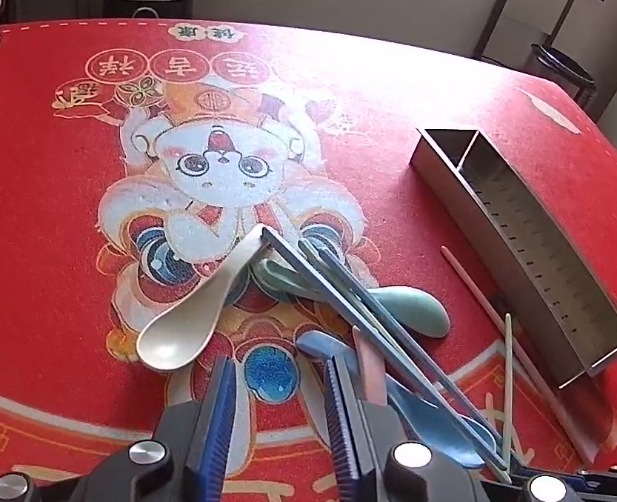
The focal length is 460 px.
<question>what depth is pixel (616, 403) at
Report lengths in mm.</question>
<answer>Pixel (616, 403) appears at a camera distance of 327 mm.</answer>
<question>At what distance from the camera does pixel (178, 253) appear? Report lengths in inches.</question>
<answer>The distance between the lens and pixel (178, 253) is 12.4 in.</answer>
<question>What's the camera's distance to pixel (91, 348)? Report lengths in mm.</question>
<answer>Looking through the camera, pixel (91, 348) is about 252 mm away.</answer>
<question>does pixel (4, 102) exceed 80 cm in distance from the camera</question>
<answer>No</answer>
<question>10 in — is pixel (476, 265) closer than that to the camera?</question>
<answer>No</answer>
